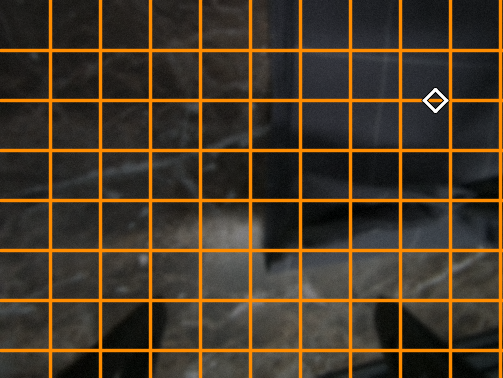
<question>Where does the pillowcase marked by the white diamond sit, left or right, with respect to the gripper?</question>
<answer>right</answer>
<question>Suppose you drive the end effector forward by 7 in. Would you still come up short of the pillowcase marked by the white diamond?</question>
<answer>No</answer>
